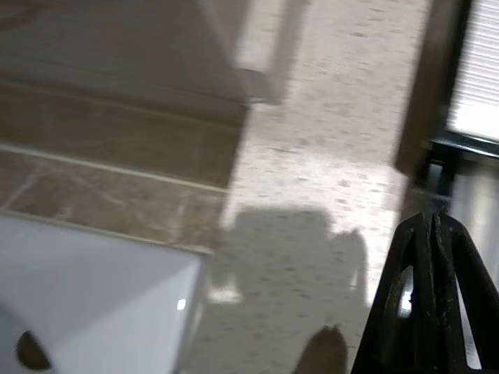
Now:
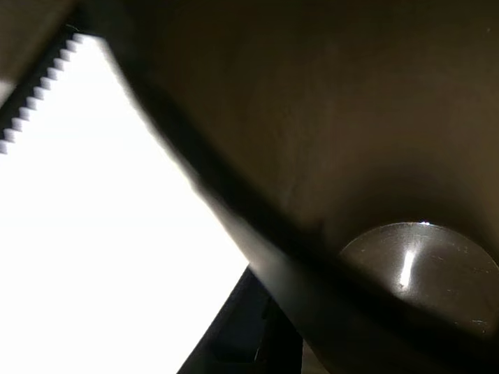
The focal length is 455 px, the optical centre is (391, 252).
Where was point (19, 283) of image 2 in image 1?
out of view
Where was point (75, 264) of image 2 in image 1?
out of view
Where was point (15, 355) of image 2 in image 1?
out of view
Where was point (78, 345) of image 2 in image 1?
out of view
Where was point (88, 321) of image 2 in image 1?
out of view
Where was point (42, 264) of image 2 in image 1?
out of view
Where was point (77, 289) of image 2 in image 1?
out of view
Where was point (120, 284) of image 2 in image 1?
out of view
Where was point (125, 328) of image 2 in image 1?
out of view
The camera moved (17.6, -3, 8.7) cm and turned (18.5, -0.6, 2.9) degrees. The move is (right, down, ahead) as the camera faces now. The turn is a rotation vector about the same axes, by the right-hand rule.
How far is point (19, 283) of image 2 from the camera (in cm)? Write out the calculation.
Match in image 1: out of view, so can't triangulate
Depth by eye ≈ 13.6 cm
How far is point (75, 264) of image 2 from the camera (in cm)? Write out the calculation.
Match in image 1: out of view, so can't triangulate
Depth by eye ≈ 13.9 cm
